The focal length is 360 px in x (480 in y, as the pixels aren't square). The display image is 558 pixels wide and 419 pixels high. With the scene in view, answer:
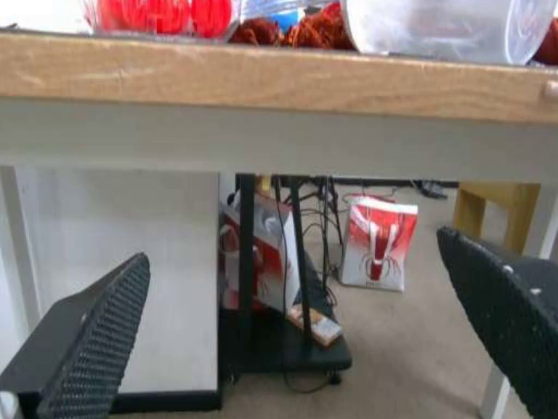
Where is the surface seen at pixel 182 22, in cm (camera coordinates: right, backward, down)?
(-5.8, -21.1, -8.4)

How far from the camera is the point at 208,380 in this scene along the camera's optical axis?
977mm

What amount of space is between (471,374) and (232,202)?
3.070 feet

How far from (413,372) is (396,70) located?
1.19 meters

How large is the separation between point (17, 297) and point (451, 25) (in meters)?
0.89

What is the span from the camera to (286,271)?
43.46 inches

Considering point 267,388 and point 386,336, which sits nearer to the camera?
point 267,388

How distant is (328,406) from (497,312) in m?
1.05

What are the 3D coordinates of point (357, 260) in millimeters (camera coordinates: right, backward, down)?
(361, -1614, 174)

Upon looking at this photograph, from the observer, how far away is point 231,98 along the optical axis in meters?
0.17

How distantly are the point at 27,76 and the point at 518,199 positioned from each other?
6.980 ft

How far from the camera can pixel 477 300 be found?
10.0cm

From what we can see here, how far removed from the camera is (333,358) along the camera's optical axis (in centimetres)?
110.3

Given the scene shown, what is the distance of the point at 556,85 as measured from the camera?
0.18 metres

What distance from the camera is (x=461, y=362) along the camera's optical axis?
1.26 meters

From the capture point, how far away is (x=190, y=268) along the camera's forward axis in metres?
0.89

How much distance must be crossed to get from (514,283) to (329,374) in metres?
1.14

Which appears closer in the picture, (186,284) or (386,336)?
(186,284)

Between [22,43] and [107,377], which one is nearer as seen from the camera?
[107,377]

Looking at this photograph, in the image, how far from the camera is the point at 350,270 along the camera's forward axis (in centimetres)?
163.6

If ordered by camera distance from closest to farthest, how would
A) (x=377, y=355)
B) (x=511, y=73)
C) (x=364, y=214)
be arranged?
1. (x=511, y=73)
2. (x=377, y=355)
3. (x=364, y=214)

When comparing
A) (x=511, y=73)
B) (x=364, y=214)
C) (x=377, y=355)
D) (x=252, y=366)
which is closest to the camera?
(x=511, y=73)

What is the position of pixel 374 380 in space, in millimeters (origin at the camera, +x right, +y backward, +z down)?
(315, -1155, 421)
